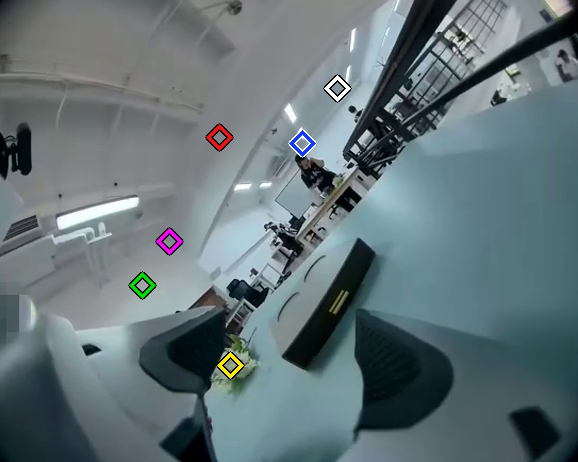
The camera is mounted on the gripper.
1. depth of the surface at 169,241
about 342 cm
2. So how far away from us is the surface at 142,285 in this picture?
about 234 cm
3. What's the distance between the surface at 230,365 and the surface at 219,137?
about 304 cm
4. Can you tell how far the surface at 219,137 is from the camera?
about 242 cm
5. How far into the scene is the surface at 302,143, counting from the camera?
about 540 cm
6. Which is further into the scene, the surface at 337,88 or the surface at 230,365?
the surface at 337,88
